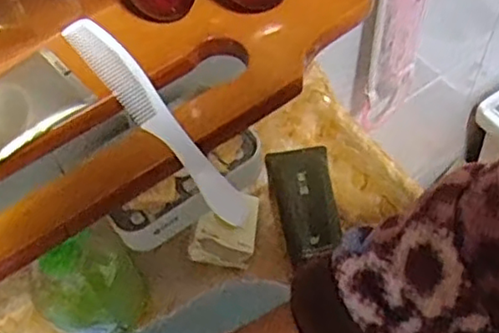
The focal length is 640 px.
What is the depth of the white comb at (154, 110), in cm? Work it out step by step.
Opposite edges: (76, 21), (245, 223)
True span ≈ 15.6 cm
Apparent span = √((245 - 76)² + (223 - 21)²) = 263 px
Depth = focal length · true span / apparent span = 640 · 15.6 / 263 = 38.0 cm
